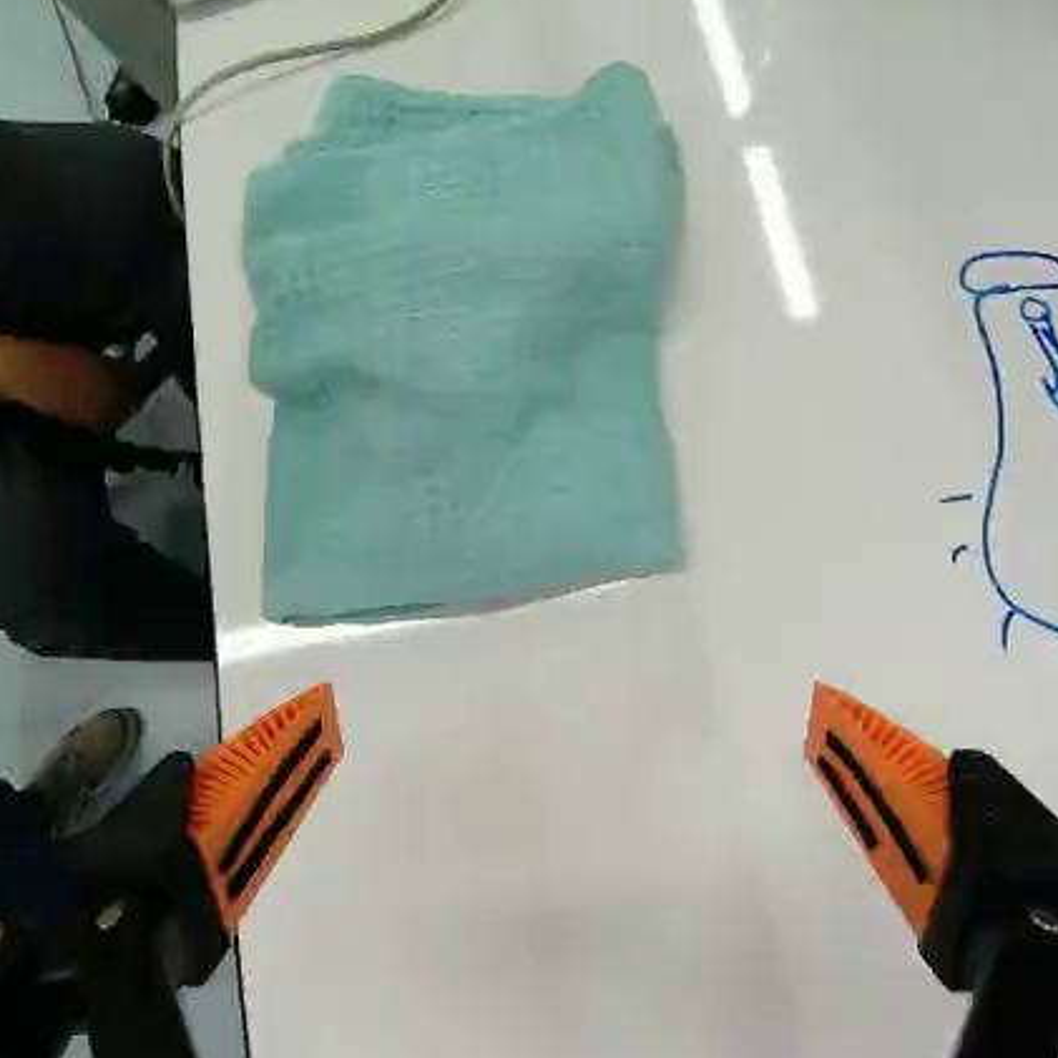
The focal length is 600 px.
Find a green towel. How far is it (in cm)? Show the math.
Pixel: (458, 260)
Endpoints: (251, 354), (656, 335)
Apparent size = sqrt((656 - 251)^2 + (354 - 335)^2) = 405 px
Physical size ≈ 16.4 cm
Distance from the camera = focal length * physical size / apparent size = 600 * 16.4 / 405 = 24.3 cm
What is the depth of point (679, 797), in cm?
20.9
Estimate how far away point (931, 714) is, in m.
0.208
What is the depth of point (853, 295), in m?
0.251
